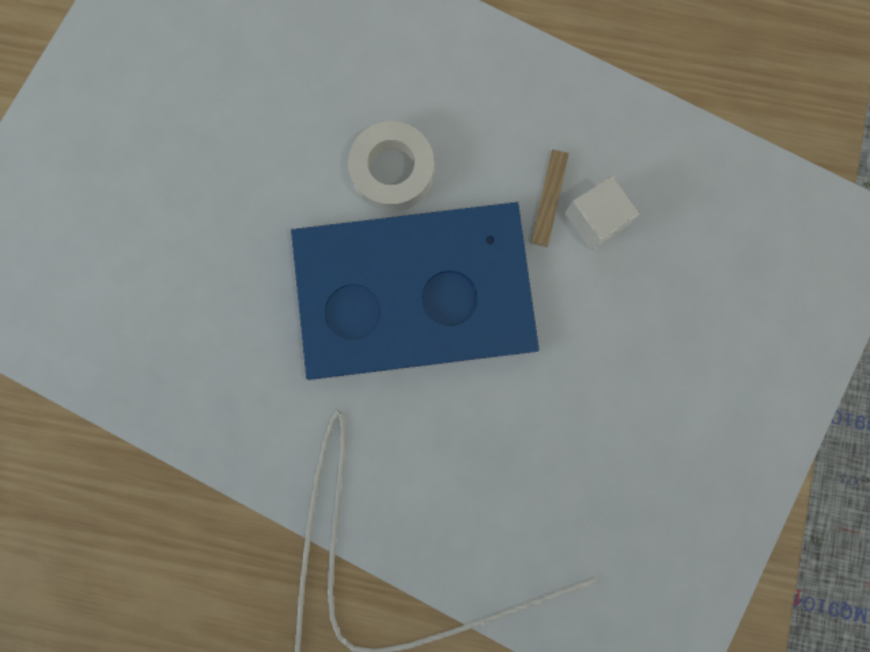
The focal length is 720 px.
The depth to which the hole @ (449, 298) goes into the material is 0.6 centimeters.
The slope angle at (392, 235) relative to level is 0°.
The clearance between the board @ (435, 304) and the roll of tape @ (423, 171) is 0.7 centimeters.
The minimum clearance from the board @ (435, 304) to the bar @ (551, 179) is 0.6 centimeters.
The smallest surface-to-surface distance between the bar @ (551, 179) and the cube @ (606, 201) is 0.6 centimeters.
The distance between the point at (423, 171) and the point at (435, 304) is 9.1 centimeters.
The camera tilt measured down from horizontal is 83°.
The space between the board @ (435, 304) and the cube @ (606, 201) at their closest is 3.2 centimeters.
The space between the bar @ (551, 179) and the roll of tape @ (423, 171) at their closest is 7.6 centimeters.
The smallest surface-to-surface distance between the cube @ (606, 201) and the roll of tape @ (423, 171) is 9.5 centimeters.
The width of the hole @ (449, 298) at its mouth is 3.8 centimeters.
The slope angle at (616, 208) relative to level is 0°.
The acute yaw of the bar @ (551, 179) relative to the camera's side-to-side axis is 77°.
